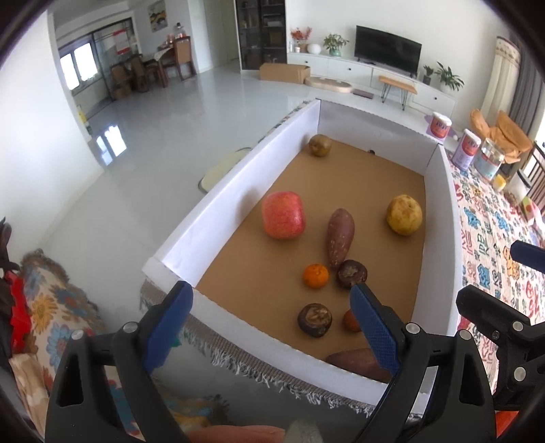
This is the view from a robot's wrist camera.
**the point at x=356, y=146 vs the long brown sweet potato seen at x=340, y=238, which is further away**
The point at x=356, y=146.

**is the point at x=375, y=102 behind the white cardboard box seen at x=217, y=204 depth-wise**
Yep.

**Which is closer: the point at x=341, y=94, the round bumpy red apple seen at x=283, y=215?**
The round bumpy red apple seen at x=283, y=215.

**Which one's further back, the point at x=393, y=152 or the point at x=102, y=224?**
The point at x=102, y=224.

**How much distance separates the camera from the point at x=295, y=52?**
85.1 inches.

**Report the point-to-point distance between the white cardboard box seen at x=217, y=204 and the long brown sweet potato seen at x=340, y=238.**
6.4 inches.

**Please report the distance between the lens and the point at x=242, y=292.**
10.4 inches.

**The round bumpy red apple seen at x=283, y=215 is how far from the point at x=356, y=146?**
12.5 inches.

